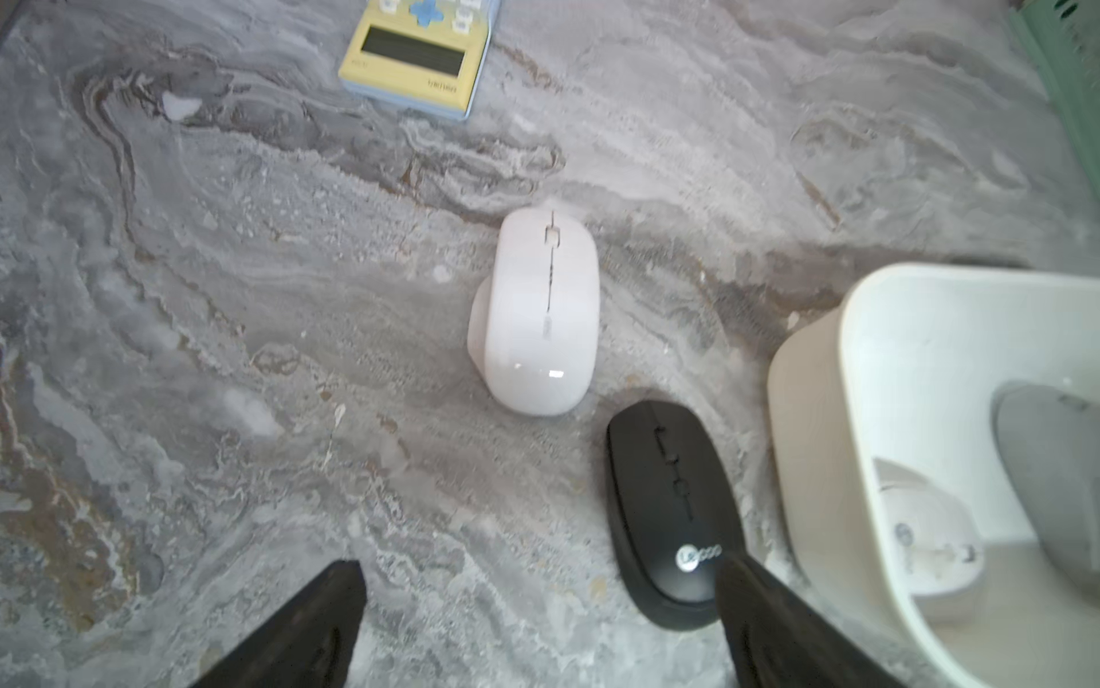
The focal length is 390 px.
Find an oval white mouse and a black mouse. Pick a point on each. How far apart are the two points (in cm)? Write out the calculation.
Oval white mouse: pixel (541, 311), depth ≈ 18.6 cm
Black mouse: pixel (672, 512), depth ≈ 17.1 cm
Gap in the image plane ≈ 10.3 cm
Depth gap = 18.6 − 17.1 = 1.5 cm
Total distance = √(gap in the image plane² + depth gap²) = √(10.3² + 1.5²) = 10.4 cm
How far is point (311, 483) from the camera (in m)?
0.180
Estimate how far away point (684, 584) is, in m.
0.162
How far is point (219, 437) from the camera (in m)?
0.180
